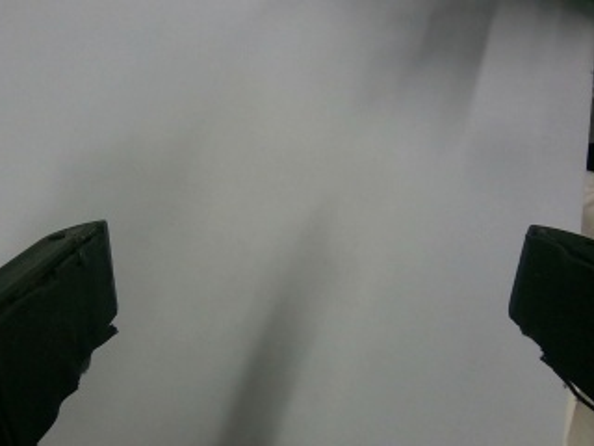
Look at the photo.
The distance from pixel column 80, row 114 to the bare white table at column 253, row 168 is 4 inches.
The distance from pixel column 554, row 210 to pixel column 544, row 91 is 3 inches.
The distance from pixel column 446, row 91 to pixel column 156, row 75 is 7 inches.
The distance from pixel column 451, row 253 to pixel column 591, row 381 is 5 inches.
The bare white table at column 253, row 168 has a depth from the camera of 8 inches.
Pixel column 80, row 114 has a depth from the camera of 8 inches.
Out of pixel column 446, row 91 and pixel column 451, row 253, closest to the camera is pixel column 451, row 253.
